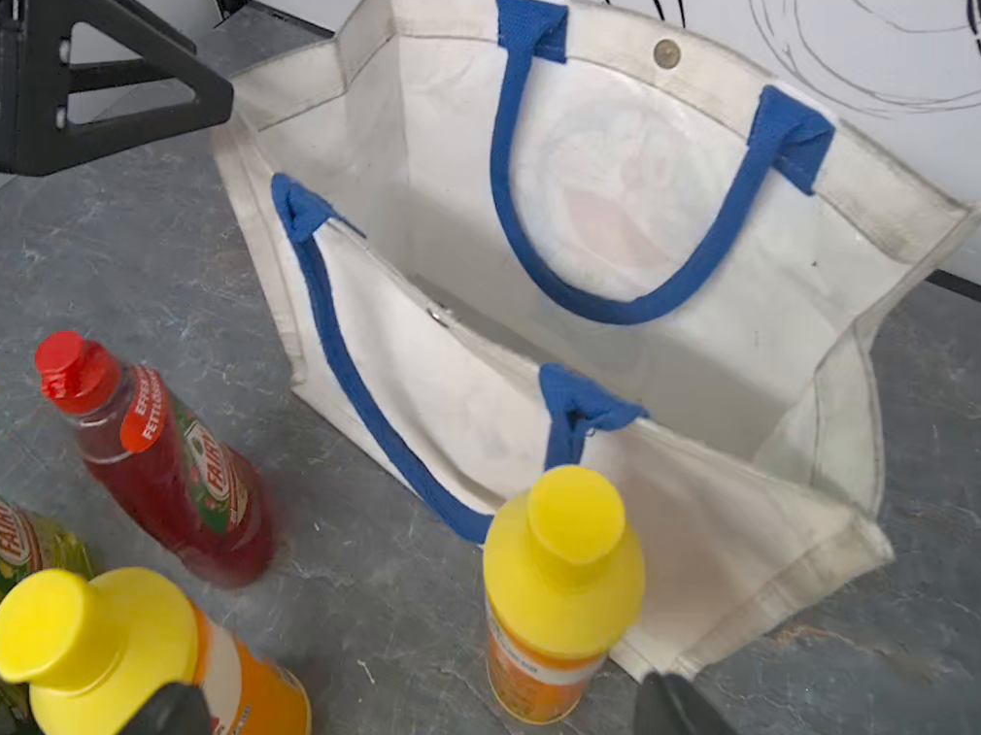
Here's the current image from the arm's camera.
### Want the red squat bottle at (190, 490) farther from the image centre? Push it from which side, left or right?
Right

### If someone named the wrong side of the red squat bottle at (190, 490) for the yellow squat bottle at (566, 571) from the camera's view, which side would a correction say: left or right?
Right

### If the arm drove the camera straight at either of the yellow squat bottle at (566, 571) or the red squat bottle at (190, 490) at the same speed, which would leave less time to stop before impact?
The yellow squat bottle

### Suppose scene points in front of the lens get negative z values. Which object's z is the maximum of the two, the red squat bottle at (190, 490) or the yellow squat bottle at (566, 571)?
The yellow squat bottle

